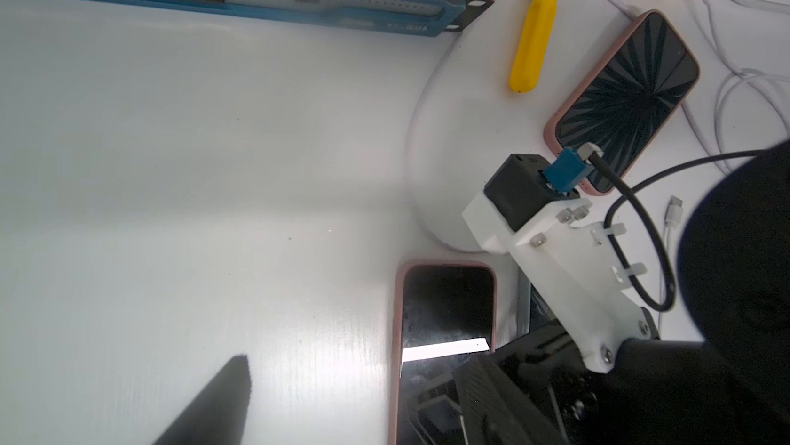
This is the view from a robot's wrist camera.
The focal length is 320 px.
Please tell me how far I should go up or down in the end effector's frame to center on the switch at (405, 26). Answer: 82 mm up.
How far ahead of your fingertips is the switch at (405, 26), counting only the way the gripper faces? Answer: 184 mm.
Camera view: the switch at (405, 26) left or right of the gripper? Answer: Right.
